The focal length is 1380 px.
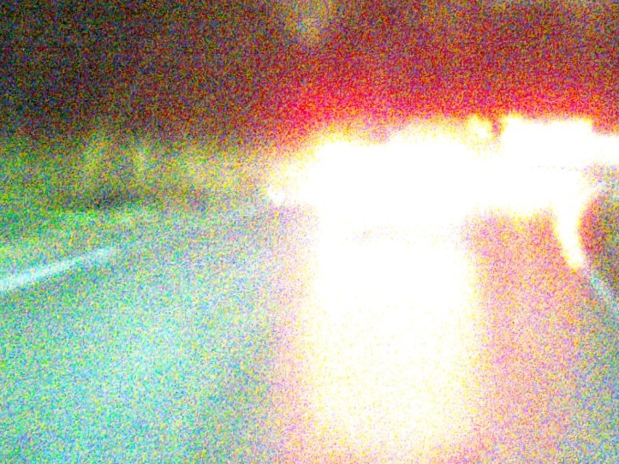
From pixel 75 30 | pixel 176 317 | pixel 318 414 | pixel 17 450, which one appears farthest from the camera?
pixel 75 30

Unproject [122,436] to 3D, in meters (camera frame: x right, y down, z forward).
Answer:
(-0.88, 0.91, 6.61)

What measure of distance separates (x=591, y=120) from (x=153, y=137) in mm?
12369

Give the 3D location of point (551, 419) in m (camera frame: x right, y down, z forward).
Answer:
(1.24, 0.91, 7.18)

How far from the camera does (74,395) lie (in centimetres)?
751

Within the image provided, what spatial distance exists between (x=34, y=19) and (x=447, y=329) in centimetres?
1863

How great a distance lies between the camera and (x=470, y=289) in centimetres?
1212

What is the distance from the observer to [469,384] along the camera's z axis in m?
8.06

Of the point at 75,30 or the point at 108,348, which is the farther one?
the point at 75,30

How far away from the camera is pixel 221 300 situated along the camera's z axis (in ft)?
37.4

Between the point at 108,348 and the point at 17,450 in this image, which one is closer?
the point at 17,450

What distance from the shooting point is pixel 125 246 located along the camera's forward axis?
620 inches

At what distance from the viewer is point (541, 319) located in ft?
35.0

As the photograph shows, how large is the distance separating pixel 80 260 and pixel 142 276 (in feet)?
4.37

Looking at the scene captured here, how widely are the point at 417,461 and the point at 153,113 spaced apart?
2842 centimetres

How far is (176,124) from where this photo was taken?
34390mm

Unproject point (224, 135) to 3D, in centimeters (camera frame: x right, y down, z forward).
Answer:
(-244, -265, 3975)

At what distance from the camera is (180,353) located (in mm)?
8914

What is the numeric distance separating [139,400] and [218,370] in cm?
84

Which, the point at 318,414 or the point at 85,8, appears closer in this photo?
the point at 318,414

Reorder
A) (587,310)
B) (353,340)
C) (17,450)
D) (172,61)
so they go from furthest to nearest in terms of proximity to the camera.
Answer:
1. (172,61)
2. (587,310)
3. (353,340)
4. (17,450)

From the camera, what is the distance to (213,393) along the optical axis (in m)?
7.66

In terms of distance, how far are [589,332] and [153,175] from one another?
24723mm
